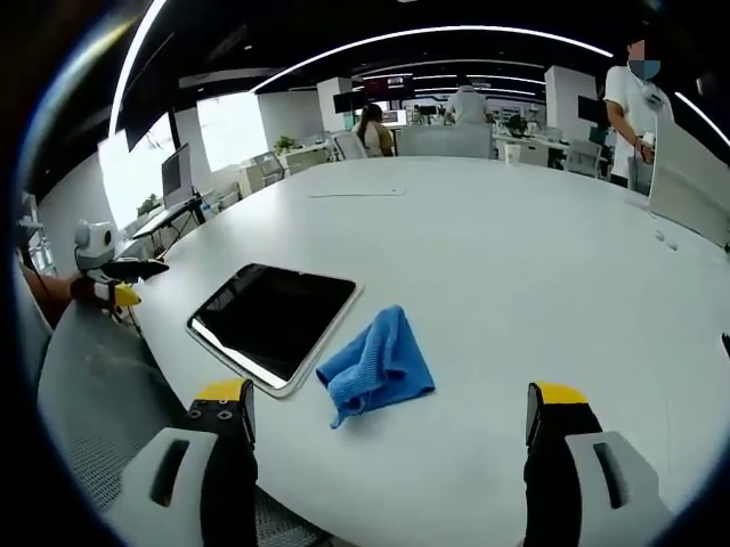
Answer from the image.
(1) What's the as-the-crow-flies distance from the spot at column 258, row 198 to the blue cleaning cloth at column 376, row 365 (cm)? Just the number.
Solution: 90.8
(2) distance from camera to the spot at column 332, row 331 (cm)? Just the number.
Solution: 23.1
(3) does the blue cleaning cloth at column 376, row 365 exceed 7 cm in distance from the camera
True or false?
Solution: True
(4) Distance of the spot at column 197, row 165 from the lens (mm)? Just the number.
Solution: 3135
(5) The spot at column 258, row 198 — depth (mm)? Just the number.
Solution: 832
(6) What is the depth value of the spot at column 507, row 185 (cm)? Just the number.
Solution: 56.8
